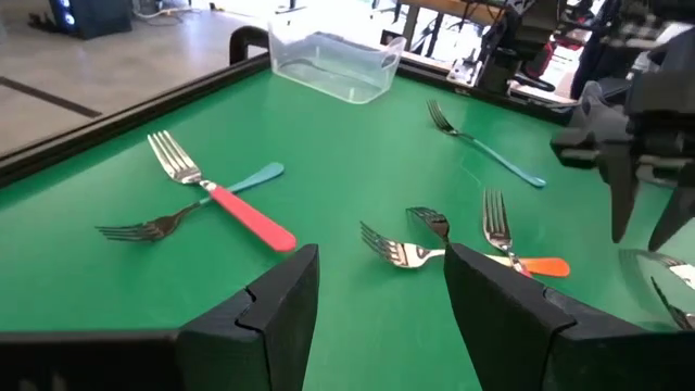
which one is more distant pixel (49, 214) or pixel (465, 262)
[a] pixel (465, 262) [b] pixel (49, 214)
[b] pixel (49, 214)
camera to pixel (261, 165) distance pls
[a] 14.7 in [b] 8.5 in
[a] 14.7 in
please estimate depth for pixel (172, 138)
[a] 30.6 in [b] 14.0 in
[b] 14.0 in
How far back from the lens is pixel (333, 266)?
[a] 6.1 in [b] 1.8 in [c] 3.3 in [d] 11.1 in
[d] 11.1 in
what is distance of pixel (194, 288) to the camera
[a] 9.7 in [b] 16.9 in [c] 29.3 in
[a] 9.7 in
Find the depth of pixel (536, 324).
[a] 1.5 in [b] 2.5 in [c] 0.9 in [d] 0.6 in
[b] 2.5 in
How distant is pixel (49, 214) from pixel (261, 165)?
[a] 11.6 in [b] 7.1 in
[b] 7.1 in
